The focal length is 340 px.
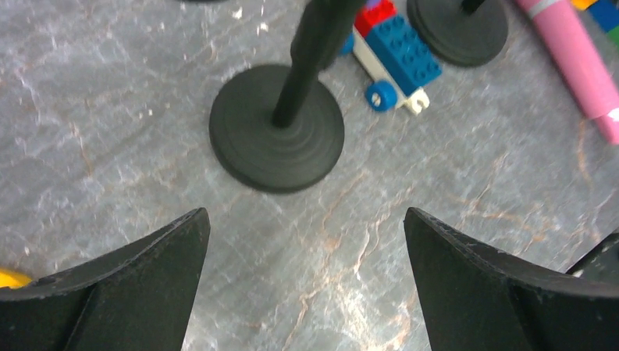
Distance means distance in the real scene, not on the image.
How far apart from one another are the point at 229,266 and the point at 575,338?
219 millimetres

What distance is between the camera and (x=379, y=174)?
29.3 centimetres

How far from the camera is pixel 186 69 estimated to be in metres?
0.274

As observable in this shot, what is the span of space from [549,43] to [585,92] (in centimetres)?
6.7

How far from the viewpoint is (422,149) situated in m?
0.311

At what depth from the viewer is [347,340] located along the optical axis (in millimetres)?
253

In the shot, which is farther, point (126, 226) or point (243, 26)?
point (243, 26)

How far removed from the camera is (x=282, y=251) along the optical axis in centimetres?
25.7

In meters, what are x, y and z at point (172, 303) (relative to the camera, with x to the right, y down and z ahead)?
(-0.044, 0.042, 0.109)

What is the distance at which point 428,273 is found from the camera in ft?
0.392

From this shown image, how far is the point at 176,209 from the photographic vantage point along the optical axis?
0.246m

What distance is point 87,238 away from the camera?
0.745ft

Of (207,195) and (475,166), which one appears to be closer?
(207,195)

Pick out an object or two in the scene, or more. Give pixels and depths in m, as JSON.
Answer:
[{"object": "pink microphone", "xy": [580, 51], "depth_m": 0.355}]

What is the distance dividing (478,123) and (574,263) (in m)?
0.163

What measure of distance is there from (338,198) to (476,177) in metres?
0.142

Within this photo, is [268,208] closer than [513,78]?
Yes

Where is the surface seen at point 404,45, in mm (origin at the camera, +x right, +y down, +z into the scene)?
(78, -107, 276)
